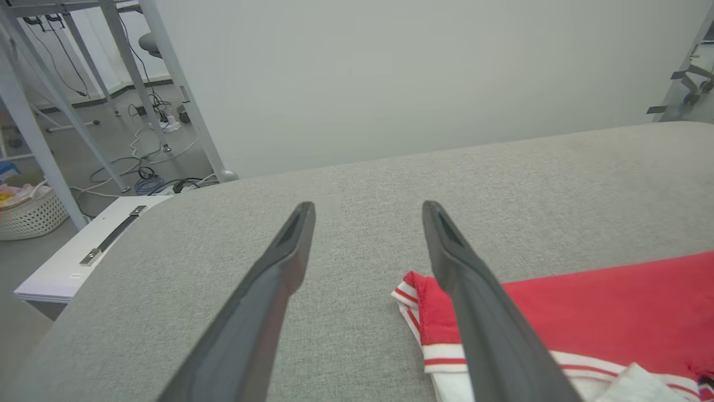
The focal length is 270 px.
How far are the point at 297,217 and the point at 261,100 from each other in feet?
1.875

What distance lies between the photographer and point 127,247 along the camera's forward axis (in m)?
0.349

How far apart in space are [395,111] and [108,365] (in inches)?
24.30

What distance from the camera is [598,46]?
0.582 meters

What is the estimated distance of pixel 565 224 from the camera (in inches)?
11.11

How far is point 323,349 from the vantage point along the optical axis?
0.211m

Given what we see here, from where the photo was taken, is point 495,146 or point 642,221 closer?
point 642,221

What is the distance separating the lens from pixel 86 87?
2.050 meters

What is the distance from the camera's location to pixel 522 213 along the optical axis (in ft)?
0.988

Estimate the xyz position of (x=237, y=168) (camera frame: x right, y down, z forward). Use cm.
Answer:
(-30.5, -6.0, 69.7)

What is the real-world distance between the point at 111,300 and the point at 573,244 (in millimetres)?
478

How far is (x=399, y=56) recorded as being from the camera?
0.565 metres

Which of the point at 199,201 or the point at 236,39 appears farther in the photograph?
the point at 236,39

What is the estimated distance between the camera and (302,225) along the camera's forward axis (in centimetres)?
9.1

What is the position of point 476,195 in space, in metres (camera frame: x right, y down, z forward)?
(0.148, 0.004, 0.335)

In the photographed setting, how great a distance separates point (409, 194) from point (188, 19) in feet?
1.707

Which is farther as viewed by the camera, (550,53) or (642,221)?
(550,53)
